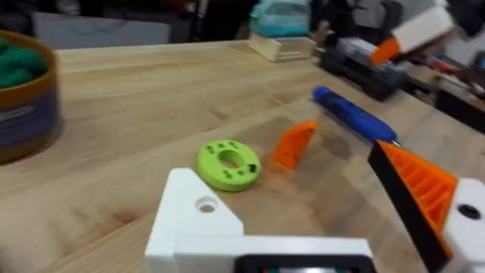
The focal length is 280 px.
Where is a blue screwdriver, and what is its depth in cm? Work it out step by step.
Location: (367, 125)
Edges: (312, 92), (398, 144)
Span in the image = √((398 - 312)² + (144 - 92)²) = 100 px
Actual span ≈ 21.1 cm
Distance from the camera = focal length · actual span / span in the image = 280 · 21.1 / 100 = 59.1 cm
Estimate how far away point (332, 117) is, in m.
0.621
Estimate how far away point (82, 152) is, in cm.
35.4
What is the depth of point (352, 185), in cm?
45.1
